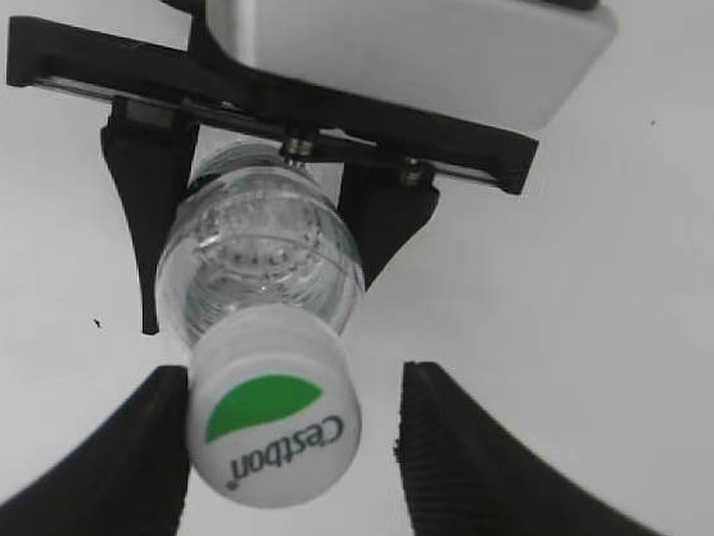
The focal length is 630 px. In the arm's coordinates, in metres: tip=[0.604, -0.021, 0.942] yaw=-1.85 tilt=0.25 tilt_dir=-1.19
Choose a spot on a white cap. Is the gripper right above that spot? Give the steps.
White cap: at (272, 420)
Where the gripper would land: (300, 413)
Offset right in the image ≈ -0.007 m
Offset up in the image ≈ 0.005 m
Image right, in the arm's axes = (cos(yaw), sin(yaw)) = (cos(-1.85), sin(-1.85)) = (-0.276, -0.961)
Image up, in the arm's axes = (-sin(yaw), cos(yaw)) = (0.961, -0.276)
Move = offset right × image right + offset up × image up = -0.007 × (-0.276, -0.961) + 0.005 × (0.961, -0.276) = (0.007, 0.005) m
Target = tip + move = (0.604, -0.021) + (0.007, 0.005) = (0.611, -0.016) m
Length of the move = √(0.007² + 0.005²) = 0.009 m
Lined up (within 0.02 m)? 0.009 < 0.02, so yes
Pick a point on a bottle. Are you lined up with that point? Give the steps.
Bottle: at (261, 273)
Where the gripper would land: (300, 413)
Offset right in the image ≈ -0.001 m
Offset up in the image ≈ 0.016 m
Image right, in the arm's axes = (cos(yaw), sin(yaw)) = (cos(-1.85), sin(-1.85)) = (-0.276, -0.961)
Image up, in the arm's axes = (-sin(yaw), cos(yaw)) = (0.961, -0.276)
Move = offset right × image right + offset up × image up = -0.001 × (-0.276, -0.961) + 0.016 × (0.961, -0.276) = (0.016, -0.003) m
Target = tip + move = (0.604, -0.021) + (0.016, -0.003) = (0.620, -0.024) m
Length of the move = √(0.016² + (-0.003)²) = 0.016 m
Lined up (within 0.02 m)? 0.016 < 0.02, so yes
